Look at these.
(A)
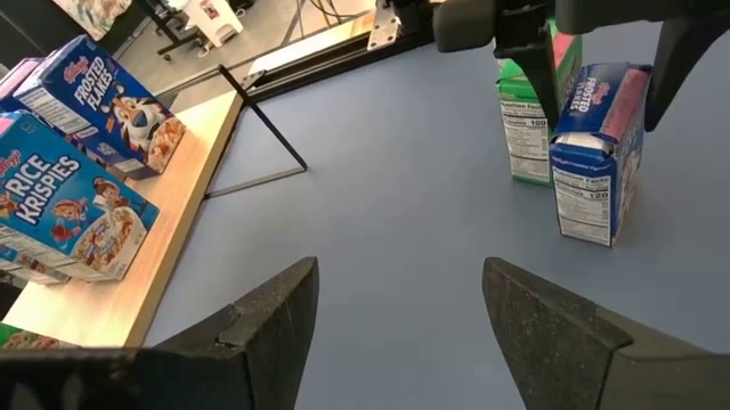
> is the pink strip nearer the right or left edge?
right
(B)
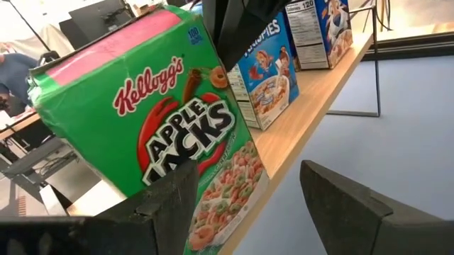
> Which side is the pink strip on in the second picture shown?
left
